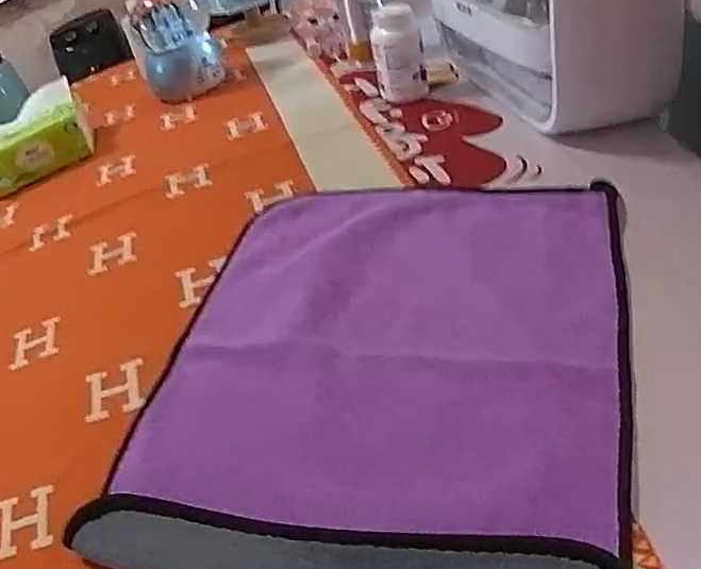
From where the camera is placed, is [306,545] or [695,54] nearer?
[306,545]

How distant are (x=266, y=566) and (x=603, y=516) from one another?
168 mm

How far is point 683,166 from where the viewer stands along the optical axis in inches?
20.53

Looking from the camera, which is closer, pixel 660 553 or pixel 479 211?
pixel 660 553

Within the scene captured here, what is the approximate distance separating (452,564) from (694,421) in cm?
16.8

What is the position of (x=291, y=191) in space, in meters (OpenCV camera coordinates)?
(-0.050, -0.083, 0.570)

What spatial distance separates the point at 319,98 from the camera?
718 mm

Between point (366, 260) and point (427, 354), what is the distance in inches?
4.03

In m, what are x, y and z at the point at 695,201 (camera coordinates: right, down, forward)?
(0.278, -0.083, 0.481)

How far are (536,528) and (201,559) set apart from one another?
0.167 meters

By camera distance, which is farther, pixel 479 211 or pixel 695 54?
pixel 695 54

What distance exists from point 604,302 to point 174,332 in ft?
0.969

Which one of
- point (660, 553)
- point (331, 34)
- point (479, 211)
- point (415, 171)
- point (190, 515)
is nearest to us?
point (660, 553)

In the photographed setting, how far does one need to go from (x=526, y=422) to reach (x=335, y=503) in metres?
0.112

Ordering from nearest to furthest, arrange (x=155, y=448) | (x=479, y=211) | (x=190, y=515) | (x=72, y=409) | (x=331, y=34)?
(x=190, y=515) < (x=155, y=448) < (x=72, y=409) < (x=479, y=211) < (x=331, y=34)

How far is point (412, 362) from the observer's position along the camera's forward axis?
0.386 meters

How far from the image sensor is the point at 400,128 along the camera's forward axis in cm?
63.0

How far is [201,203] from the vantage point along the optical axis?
1.921 feet

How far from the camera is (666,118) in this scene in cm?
62.1

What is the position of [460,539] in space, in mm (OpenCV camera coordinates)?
(51, 114, 275)

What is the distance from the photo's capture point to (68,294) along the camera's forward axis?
20.65 inches

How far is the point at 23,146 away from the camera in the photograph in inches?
27.40

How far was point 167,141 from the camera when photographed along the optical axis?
27.95 inches
